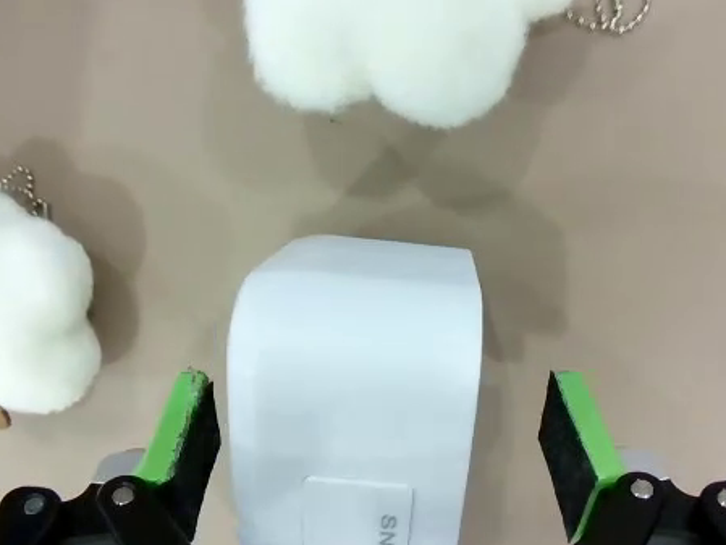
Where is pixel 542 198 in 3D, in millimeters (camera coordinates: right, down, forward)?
(51, -21, 161)

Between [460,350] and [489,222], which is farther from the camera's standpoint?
[489,222]

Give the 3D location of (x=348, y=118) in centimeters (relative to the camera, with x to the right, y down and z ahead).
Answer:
(-0.4, -4.4, 16.5)

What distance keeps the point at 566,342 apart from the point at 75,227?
166 mm

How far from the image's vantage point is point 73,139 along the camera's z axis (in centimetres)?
18.0

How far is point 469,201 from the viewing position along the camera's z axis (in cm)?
16.5

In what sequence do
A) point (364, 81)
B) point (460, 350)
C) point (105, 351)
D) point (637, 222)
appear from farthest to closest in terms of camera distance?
point (105, 351), point (637, 222), point (364, 81), point (460, 350)

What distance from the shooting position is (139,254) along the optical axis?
0.18 meters

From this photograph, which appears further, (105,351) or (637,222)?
(105,351)

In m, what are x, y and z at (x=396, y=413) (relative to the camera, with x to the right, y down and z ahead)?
(0.006, 0.026, 0.108)

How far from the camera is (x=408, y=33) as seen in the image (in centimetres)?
12.3

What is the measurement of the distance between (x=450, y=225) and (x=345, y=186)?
3.2 cm

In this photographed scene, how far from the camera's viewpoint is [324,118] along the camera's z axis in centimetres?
16.6

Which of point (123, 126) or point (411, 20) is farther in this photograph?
point (123, 126)

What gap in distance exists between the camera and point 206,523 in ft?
0.68

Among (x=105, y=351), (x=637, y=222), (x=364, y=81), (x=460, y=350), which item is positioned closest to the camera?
(x=460, y=350)

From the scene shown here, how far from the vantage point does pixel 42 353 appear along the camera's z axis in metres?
0.16

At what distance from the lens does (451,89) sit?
0.13m

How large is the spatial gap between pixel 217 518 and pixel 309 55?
16.9 cm

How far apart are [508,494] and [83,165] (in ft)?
0.59

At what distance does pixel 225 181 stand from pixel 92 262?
0.06 meters

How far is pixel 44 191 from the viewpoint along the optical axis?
0.613 ft

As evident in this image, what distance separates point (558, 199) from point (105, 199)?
144 millimetres
